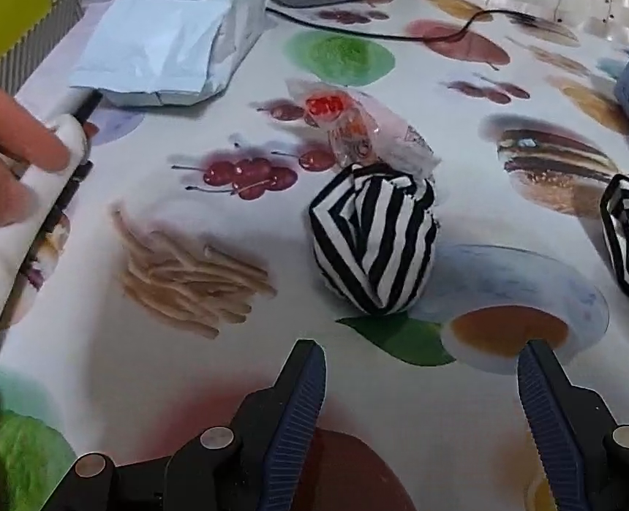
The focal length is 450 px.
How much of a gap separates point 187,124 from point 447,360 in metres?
0.193

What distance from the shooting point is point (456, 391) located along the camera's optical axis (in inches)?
6.07

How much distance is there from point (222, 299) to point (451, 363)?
0.303 ft

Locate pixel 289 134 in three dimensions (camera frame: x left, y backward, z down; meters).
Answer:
(0.015, -0.248, -0.067)

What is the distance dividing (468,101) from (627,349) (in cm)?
19.8

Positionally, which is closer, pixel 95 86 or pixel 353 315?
pixel 353 315

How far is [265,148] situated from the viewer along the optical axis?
0.239 metres

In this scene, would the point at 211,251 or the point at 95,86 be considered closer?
the point at 211,251

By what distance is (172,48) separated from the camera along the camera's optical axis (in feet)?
0.715

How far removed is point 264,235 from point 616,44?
21.21 inches

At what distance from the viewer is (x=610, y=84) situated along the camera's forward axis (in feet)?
1.135

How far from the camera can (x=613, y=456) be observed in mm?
62

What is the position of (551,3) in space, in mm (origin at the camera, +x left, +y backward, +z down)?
(-284, -447, -323)

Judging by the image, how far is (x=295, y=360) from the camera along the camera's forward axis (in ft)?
0.360

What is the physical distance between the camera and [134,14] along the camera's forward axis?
21.6 cm

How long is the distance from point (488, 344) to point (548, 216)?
0.301 feet

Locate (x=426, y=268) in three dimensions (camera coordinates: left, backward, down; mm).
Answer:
(-45, -177, 5)

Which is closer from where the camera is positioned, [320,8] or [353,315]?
[353,315]

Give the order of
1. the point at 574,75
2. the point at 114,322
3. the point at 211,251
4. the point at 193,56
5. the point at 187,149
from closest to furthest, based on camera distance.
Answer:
the point at 114,322, the point at 211,251, the point at 193,56, the point at 187,149, the point at 574,75

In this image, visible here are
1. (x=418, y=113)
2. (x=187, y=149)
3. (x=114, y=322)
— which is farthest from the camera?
(x=418, y=113)

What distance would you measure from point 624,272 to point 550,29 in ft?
1.276

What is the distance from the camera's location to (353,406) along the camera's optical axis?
0.151 meters

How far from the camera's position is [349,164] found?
0.207m
